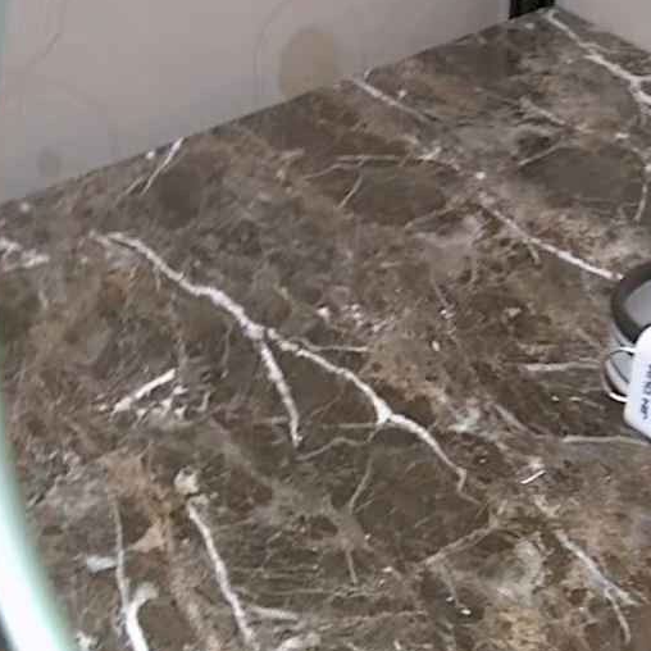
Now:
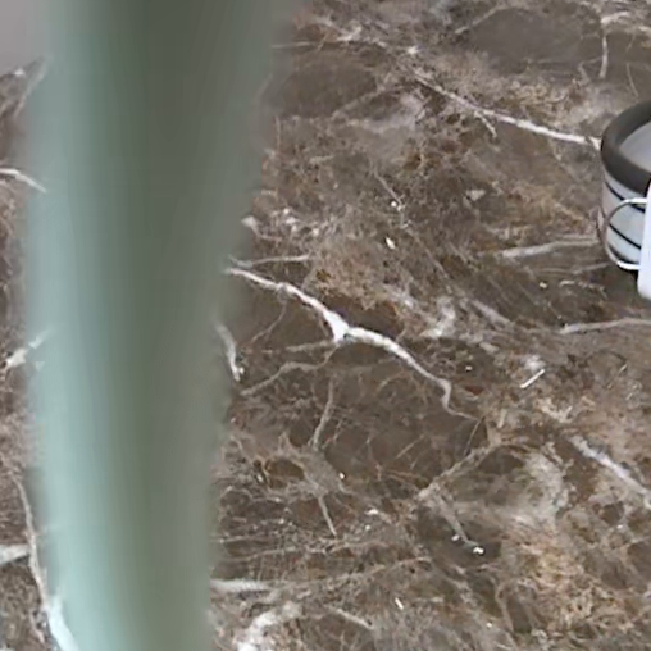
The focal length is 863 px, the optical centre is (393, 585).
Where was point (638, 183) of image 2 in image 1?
[631, 335]
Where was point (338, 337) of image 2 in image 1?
[382, 421]
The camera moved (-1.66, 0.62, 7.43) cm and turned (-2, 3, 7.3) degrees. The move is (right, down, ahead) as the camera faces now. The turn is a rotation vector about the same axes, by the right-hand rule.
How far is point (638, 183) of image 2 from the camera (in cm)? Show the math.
Same point in image 1: (631, 335)
Lens distortion: small, but non-square pixels can throw off triangulation
Depth: about 30.7 cm
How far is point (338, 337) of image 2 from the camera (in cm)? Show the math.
Same point in image 1: (382, 421)
Lens distortion: small, but non-square pixels can throw off triangulation
Depth: about 35.1 cm
